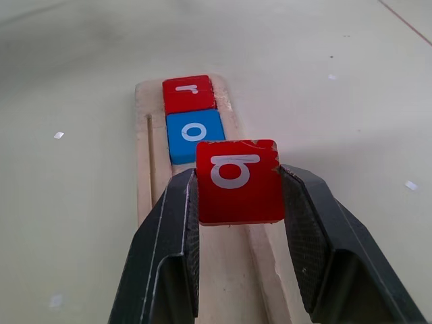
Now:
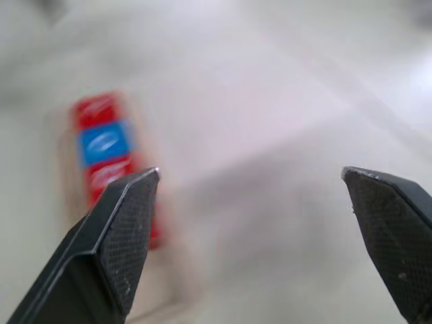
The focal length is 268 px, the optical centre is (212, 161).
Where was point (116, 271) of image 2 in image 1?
on the gripper
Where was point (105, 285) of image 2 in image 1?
on the gripper
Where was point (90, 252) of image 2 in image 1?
on the gripper
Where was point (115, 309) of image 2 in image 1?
on the gripper
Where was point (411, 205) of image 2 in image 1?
on the gripper
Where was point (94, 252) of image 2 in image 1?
on the gripper
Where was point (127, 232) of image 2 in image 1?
on the gripper
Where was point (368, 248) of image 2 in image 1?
on the gripper
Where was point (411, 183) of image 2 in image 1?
on the gripper
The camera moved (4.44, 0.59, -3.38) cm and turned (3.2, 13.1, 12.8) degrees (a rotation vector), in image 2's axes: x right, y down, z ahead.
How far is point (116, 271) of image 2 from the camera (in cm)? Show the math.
Same point in image 1: it moves with the camera, so can't triangulate
Depth ≈ 6.4 cm
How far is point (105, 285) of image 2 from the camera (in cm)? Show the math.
Same point in image 1: it moves with the camera, so can't triangulate
Depth ≈ 6.2 cm
